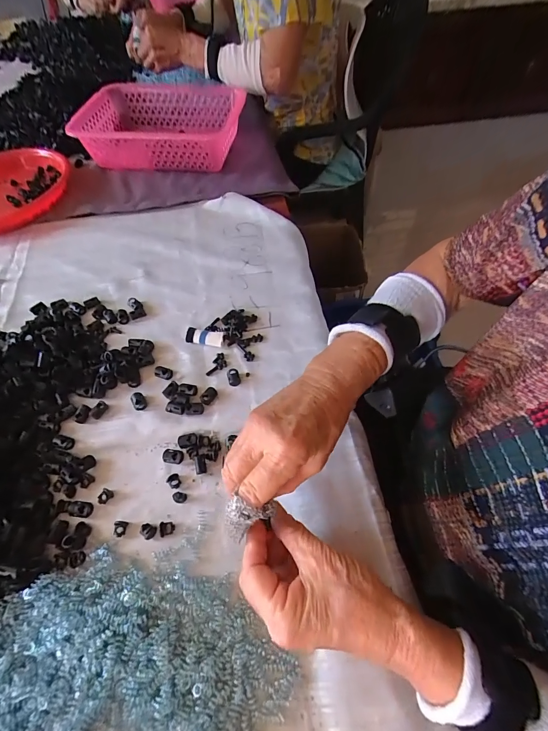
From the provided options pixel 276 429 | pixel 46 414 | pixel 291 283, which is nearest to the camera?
pixel 276 429

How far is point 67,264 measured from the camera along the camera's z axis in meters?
0.510

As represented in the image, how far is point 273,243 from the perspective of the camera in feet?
1.627

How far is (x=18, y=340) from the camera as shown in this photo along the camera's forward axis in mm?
405

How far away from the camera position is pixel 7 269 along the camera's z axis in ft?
1.671

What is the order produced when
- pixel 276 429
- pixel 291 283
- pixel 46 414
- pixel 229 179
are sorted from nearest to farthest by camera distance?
pixel 276 429, pixel 46 414, pixel 291 283, pixel 229 179

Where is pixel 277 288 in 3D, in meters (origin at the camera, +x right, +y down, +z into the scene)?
(0.005, -0.106, 0.464)

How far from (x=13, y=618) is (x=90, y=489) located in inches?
4.19

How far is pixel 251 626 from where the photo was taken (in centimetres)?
27.5

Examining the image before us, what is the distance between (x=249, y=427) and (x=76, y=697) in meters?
0.235

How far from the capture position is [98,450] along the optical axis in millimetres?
359

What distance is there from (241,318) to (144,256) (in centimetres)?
20.5

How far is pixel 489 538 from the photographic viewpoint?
0.874 ft

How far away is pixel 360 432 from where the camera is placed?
1.210ft

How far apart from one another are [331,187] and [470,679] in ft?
2.639

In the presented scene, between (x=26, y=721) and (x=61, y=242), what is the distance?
561mm

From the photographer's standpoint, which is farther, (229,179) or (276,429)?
(229,179)

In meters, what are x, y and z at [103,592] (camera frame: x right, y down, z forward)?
(-0.143, 0.190, 0.283)

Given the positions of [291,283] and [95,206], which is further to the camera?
[95,206]

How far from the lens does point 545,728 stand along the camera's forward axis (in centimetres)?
19.2

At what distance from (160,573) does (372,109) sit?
743mm

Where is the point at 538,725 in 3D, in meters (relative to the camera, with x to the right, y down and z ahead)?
(0.151, 0.206, 0.192)

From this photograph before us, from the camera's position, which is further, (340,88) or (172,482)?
(340,88)
